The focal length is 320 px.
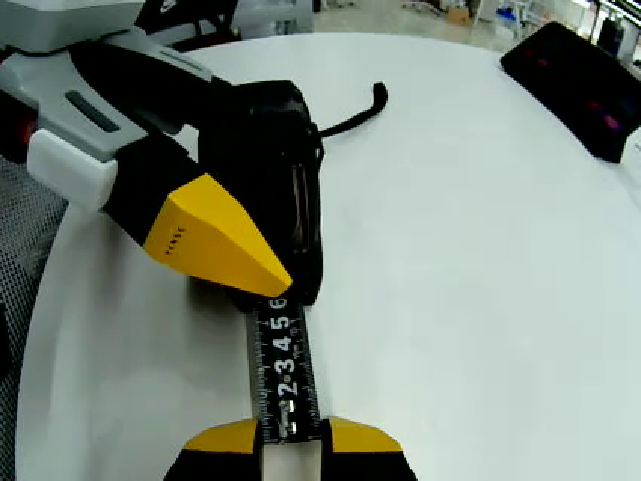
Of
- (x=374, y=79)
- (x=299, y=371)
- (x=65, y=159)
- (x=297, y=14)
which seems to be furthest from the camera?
(x=297, y=14)

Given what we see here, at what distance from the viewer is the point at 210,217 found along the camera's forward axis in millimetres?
100

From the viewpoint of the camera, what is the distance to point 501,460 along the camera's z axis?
0.104 metres

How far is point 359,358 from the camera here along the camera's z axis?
0.451 ft

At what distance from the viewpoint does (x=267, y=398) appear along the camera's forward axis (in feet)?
0.344

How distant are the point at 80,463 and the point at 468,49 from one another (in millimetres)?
639

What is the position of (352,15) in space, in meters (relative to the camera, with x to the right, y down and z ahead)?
(0.353, -2.173, 2.526)

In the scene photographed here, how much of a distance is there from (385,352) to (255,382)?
60 millimetres

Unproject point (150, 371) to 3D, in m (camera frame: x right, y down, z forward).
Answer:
(-0.081, 0.062, 0.128)

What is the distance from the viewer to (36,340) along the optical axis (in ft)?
0.428

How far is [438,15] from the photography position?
2827mm

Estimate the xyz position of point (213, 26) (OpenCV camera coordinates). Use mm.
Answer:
(-349, -753, 883)

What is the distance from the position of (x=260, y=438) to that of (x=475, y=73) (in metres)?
0.444

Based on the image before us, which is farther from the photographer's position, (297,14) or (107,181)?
(297,14)

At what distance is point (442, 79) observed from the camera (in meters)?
0.318

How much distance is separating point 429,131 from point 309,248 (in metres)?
0.172

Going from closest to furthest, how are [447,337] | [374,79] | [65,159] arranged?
1. [65,159]
2. [447,337]
3. [374,79]

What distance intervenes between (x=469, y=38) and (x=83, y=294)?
3.440m

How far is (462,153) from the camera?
22.7 centimetres

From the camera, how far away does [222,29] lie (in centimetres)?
90.1

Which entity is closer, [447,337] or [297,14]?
[447,337]

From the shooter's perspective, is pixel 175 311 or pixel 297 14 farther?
pixel 297 14

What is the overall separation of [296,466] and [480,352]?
0.101 meters
